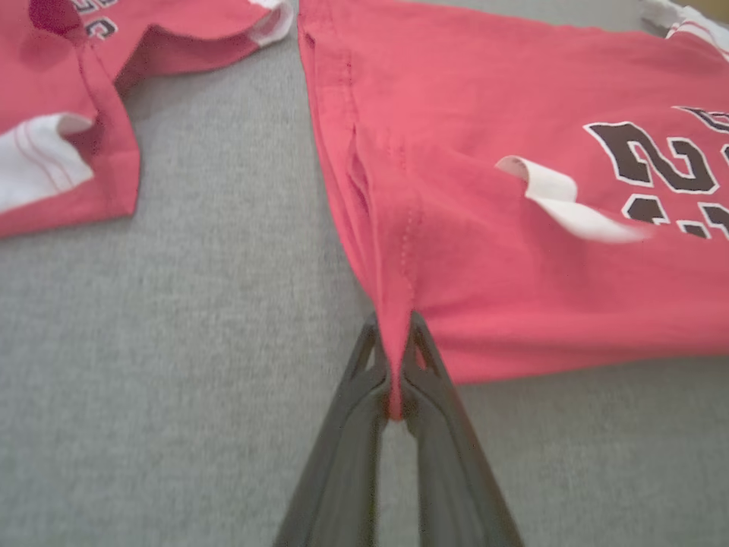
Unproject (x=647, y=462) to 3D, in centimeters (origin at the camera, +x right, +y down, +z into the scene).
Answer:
(11.2, 7.5, 13.2)

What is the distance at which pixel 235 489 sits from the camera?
0.116m

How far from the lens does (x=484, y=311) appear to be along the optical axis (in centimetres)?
13.0

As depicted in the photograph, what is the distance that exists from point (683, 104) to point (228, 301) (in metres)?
0.297

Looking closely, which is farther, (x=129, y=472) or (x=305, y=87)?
(x=305, y=87)

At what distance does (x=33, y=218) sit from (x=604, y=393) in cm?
22.7

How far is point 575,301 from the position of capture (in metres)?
0.141

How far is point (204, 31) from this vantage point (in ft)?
0.596

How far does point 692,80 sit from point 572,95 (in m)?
0.121

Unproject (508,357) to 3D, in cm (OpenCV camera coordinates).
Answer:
(5.0, 2.9, 12.5)

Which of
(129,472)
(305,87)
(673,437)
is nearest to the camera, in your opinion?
(129,472)

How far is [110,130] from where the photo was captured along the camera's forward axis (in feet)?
0.520

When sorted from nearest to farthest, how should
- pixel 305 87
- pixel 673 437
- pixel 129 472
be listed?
pixel 129 472
pixel 673 437
pixel 305 87

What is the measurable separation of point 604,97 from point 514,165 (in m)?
0.125

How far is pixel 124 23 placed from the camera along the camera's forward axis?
0.651 ft

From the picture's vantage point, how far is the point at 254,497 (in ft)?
0.381

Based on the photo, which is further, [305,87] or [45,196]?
[305,87]

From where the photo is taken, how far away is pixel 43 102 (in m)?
0.155

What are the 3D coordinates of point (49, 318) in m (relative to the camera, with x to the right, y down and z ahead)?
(-0.108, 0.016, 0.131)

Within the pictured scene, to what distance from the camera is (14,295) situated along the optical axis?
13.3 cm

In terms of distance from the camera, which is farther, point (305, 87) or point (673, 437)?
point (305, 87)

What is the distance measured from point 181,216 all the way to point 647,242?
0.636ft

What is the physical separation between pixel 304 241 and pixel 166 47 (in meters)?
0.116
